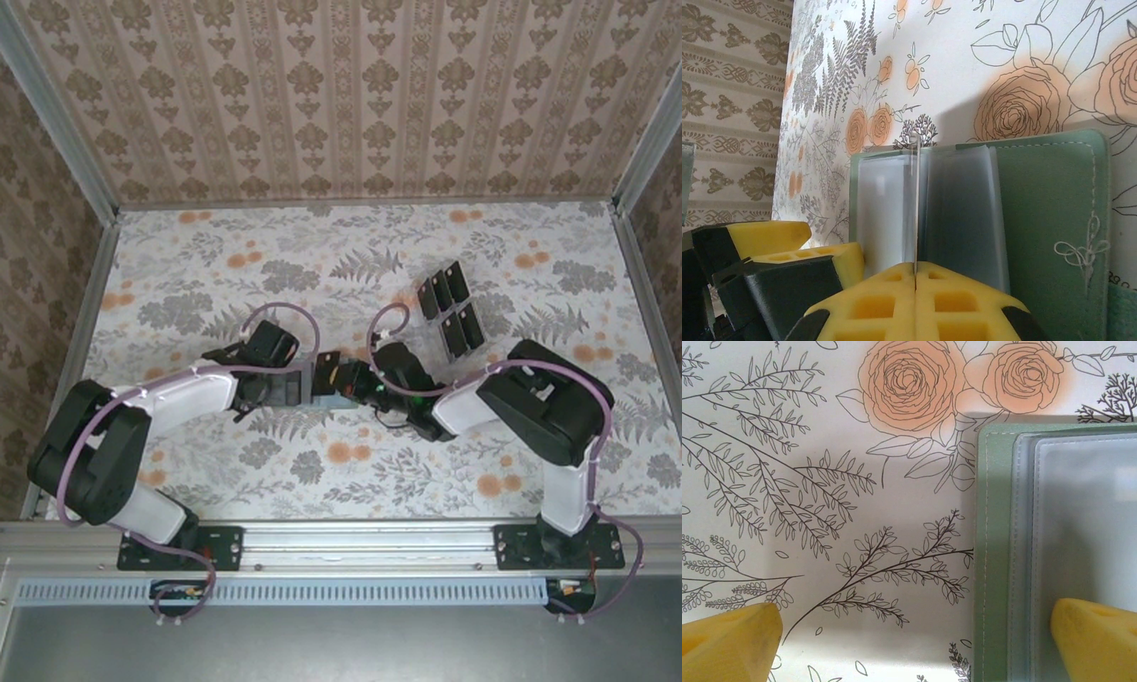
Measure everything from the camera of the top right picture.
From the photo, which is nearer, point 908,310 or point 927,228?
point 908,310

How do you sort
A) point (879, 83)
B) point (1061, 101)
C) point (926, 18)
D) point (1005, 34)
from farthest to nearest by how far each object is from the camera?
point (879, 83) → point (926, 18) → point (1005, 34) → point (1061, 101)

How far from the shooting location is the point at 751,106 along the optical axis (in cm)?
55.4

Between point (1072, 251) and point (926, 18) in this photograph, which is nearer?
point (1072, 251)

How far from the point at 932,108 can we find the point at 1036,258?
8.7 cm

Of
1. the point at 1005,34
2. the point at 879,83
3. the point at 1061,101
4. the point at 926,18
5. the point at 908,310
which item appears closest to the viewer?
the point at 908,310

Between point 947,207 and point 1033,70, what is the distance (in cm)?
6.1

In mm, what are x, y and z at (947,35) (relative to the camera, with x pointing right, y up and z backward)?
(18, 68, -140)

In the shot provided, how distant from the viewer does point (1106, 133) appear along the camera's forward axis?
7.8 cm

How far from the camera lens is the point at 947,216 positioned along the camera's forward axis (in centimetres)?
11.4

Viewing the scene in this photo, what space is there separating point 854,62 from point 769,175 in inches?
16.80

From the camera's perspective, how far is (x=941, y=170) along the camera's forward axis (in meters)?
0.120

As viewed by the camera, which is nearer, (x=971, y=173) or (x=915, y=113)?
(x=971, y=173)

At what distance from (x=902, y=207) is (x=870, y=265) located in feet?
0.160

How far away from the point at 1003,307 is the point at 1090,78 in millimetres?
70

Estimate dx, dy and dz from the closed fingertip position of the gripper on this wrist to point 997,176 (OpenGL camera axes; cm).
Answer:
(2.9, 3.3, -0.4)

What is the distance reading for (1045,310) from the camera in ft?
0.278

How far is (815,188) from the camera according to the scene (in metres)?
0.297

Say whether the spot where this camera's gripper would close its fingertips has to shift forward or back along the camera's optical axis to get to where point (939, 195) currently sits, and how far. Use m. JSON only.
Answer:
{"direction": "forward", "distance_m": 0.026}

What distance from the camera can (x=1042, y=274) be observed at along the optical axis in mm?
86

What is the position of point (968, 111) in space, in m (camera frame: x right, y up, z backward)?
(0.025, 0.026, -0.123)

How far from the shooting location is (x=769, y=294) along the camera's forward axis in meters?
0.115

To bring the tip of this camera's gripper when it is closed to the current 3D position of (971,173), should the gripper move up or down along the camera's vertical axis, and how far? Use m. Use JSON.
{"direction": "up", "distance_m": 0.034}

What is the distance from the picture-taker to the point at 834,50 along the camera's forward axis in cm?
29.0

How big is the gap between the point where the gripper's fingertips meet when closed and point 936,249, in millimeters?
27

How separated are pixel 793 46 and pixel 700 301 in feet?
1.491

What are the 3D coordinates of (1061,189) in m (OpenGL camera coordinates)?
(0.045, -0.006, -0.083)
